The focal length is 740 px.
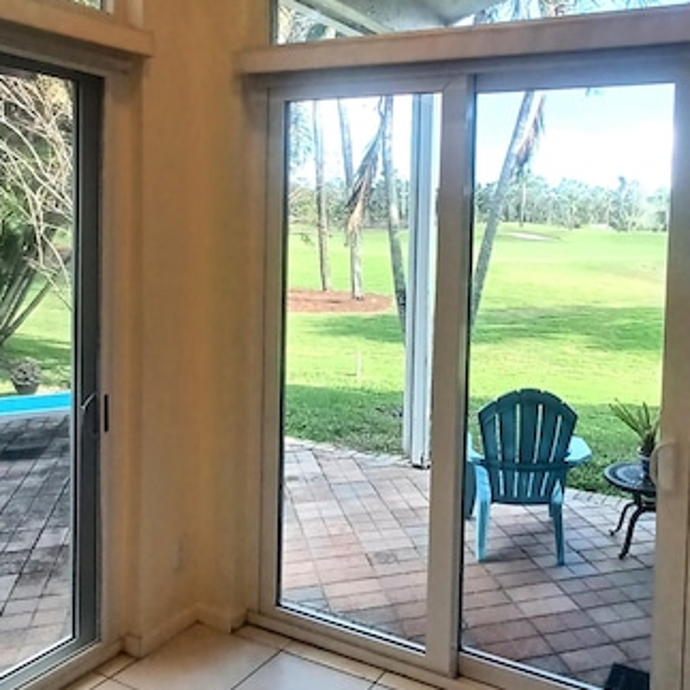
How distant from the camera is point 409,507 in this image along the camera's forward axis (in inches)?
120

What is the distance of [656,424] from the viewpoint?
2.30 m

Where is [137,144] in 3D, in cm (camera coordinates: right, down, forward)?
(-74, -75, 278)

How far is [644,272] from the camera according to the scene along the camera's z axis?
222 centimetres

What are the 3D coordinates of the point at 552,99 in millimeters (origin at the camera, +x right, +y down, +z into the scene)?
(691, -819, 2314)

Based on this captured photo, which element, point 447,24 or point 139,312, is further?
point 139,312

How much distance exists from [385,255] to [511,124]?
0.73 metres

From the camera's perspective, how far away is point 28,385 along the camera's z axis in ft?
9.12

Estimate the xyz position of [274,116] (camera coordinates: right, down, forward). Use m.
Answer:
(-0.27, -0.92, 2.93)

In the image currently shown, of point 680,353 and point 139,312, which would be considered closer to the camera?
point 680,353

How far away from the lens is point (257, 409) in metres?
3.15

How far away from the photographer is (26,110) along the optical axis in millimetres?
2601

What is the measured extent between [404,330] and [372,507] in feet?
2.64

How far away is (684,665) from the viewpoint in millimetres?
2326

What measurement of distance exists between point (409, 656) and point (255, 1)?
259 cm

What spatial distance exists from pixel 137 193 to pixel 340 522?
1574 mm

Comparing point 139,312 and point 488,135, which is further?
point 139,312

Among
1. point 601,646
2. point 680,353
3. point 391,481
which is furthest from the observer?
point 391,481

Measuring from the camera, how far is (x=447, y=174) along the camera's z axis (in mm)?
2524

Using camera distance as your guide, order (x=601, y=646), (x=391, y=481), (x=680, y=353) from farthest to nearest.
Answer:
(x=391, y=481) → (x=601, y=646) → (x=680, y=353)

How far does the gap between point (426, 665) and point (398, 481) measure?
67cm

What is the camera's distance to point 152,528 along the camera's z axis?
311 centimetres

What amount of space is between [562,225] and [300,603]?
1.93m
